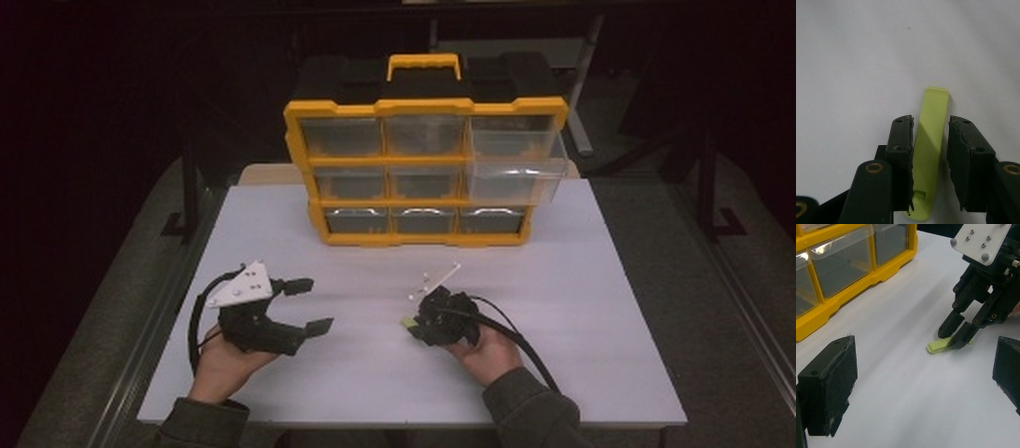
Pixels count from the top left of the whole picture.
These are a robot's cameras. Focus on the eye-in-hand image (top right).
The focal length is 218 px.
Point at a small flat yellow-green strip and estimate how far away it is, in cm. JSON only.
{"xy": [930, 142], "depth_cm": 9.3}
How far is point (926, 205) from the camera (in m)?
0.095
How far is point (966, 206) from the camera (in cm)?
7.3
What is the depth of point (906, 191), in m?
0.072
